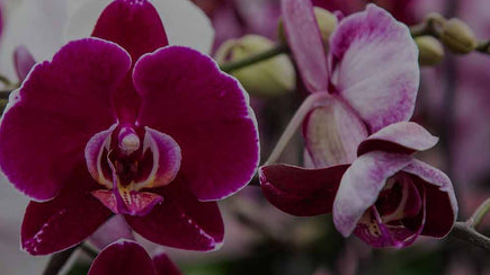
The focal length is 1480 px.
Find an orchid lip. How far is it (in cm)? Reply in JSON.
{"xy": [132, 167], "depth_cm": 48.1}
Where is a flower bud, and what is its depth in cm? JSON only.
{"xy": [259, 71], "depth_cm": 59.0}
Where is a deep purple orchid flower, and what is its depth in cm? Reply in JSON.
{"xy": [127, 136], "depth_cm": 47.5}
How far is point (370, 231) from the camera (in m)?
0.462
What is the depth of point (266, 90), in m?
0.592
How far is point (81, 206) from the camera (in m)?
0.477
